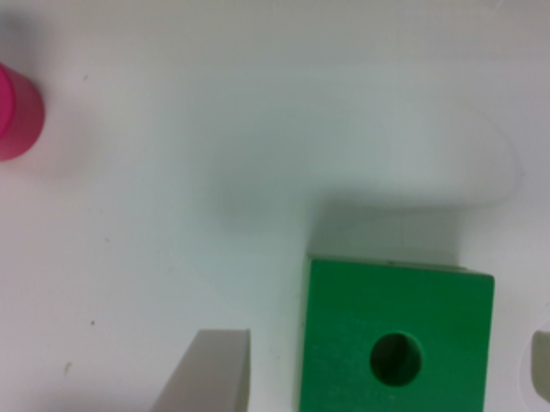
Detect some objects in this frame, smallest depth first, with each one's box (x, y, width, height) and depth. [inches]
1. green block: [301, 259, 194, 153]; 6.8 in
2. pink cylinder: [0, 64, 45, 96]; 7.1 in

